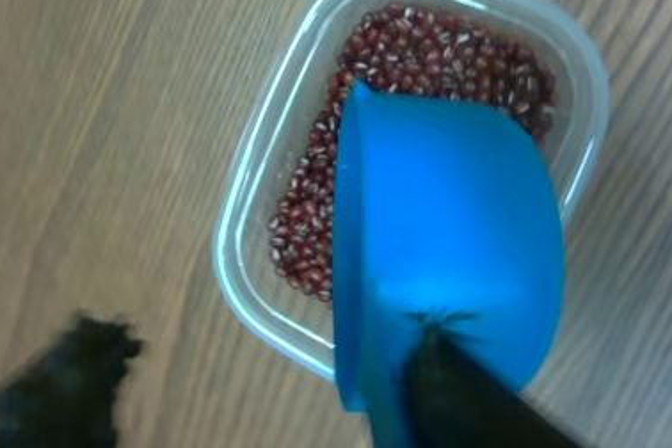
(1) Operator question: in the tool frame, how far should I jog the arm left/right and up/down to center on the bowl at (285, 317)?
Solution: 0.5 cm to the right, then 9.1 cm down
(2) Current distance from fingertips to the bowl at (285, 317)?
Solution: 14.3 cm
